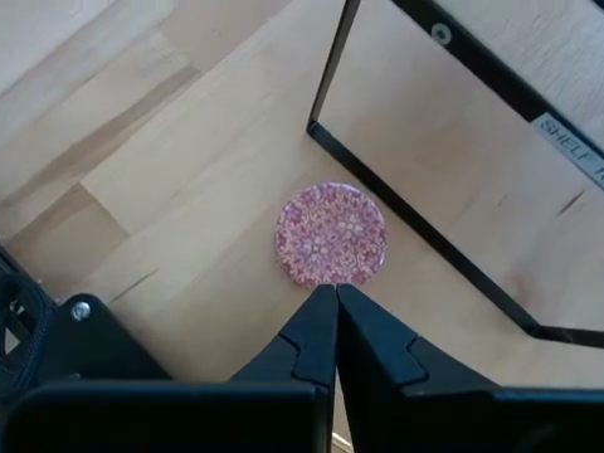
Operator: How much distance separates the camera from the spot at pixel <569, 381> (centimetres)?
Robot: Estimated at 26.4 centimetres.
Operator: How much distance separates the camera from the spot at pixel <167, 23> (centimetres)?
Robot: Estimated at 27.6 centimetres.
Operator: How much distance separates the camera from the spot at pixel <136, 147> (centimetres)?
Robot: Estimated at 26.1 centimetres.
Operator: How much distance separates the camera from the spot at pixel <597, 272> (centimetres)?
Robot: Estimated at 27.8 centimetres.
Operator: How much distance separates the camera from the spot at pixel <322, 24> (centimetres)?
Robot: Estimated at 28.7 centimetres.
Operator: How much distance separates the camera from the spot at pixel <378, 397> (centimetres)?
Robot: Estimated at 6.5 centimetres.
